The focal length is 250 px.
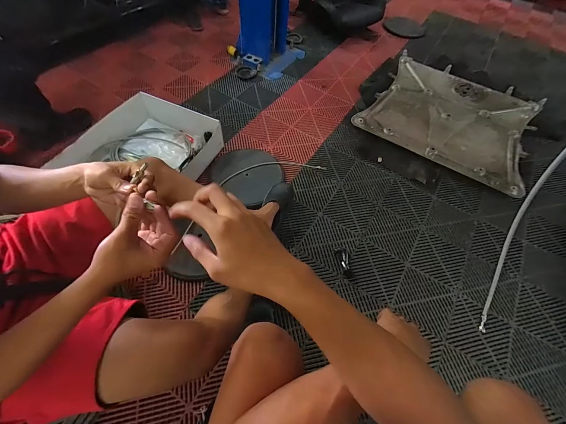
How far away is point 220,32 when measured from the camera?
1.794 m

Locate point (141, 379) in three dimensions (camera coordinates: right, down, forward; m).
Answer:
(-0.221, 0.263, 0.394)

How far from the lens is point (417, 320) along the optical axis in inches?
34.21

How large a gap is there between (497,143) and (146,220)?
1599 mm

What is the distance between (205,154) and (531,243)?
1.390m

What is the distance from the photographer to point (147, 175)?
0.390 metres

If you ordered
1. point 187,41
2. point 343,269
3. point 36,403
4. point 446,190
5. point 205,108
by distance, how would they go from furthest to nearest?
point 187,41
point 205,108
point 446,190
point 343,269
point 36,403

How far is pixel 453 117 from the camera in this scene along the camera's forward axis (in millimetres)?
1324

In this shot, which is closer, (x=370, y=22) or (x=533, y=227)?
(x=533, y=227)

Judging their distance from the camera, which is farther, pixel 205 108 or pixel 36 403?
pixel 205 108

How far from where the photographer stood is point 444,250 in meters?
0.997

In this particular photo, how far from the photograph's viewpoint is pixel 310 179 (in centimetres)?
116.1

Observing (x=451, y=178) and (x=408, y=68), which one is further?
(x=408, y=68)

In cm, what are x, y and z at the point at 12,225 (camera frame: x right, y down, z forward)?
(-56.3, 2.8, 52.2)

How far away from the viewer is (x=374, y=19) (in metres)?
1.805

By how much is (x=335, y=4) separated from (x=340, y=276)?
1918 millimetres

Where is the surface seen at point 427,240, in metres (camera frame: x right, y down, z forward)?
(0.579, 0.115, 1.009)

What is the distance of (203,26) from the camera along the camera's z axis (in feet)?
5.924

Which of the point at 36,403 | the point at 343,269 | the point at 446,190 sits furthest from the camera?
the point at 446,190

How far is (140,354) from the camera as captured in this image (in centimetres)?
40.6

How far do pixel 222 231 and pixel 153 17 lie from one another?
2013 millimetres

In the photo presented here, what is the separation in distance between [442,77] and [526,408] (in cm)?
161.3

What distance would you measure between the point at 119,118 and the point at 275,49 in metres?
1.075
